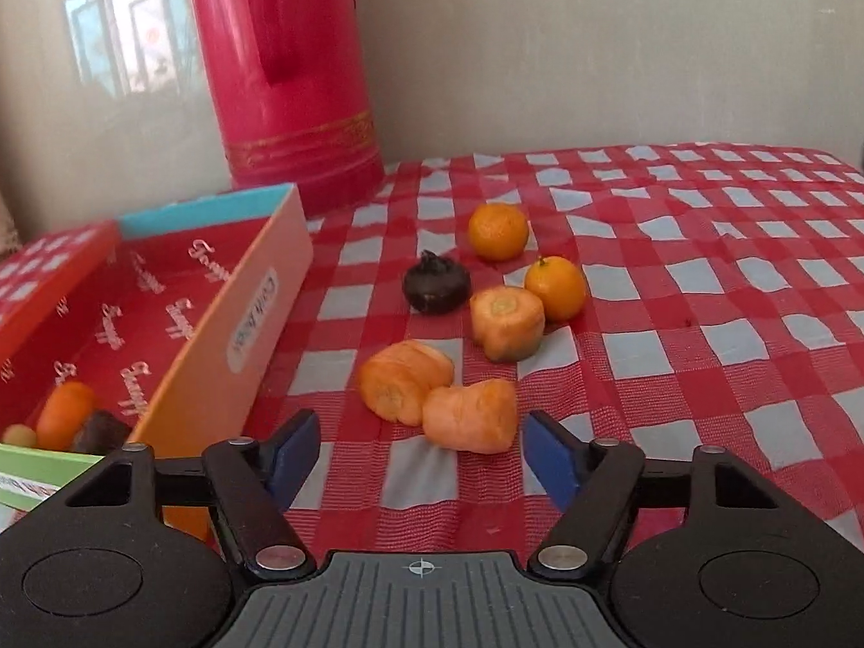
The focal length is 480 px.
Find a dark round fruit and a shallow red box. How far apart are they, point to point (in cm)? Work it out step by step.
Dark round fruit: at (437, 284), depth ≈ 26.6 cm
Shallow red box: at (259, 323), depth ≈ 24.3 cm
Offset across the image ≈ 9.6 cm
Depth offset = 26.6 − 24.3 = 2.3 cm
Straight-line distance = √(offset across the image² + depth offset²) = √(9.6² + 2.3²) = 9.9 cm
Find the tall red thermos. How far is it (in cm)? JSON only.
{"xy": [285, 33], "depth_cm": 32.6}
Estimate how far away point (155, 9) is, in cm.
43.9
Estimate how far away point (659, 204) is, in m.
0.347
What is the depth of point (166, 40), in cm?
46.2
